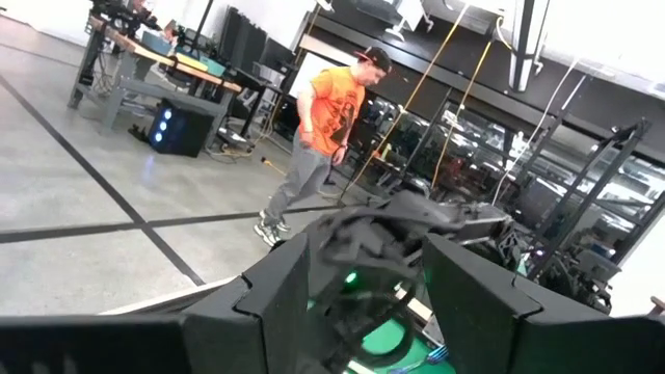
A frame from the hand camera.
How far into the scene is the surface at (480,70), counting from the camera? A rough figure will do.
I'd say 4.6 m.
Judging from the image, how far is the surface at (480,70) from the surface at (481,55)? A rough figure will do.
Around 0.2 m, point to point.
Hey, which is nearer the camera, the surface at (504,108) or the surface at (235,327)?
Pretty sure it's the surface at (235,327).
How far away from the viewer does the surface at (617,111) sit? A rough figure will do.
Around 4.0 m.
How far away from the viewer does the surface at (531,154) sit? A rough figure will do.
Around 4.3 m.
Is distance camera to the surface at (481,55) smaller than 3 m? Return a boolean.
false
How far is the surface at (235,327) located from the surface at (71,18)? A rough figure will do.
Looks like 5.8 m.
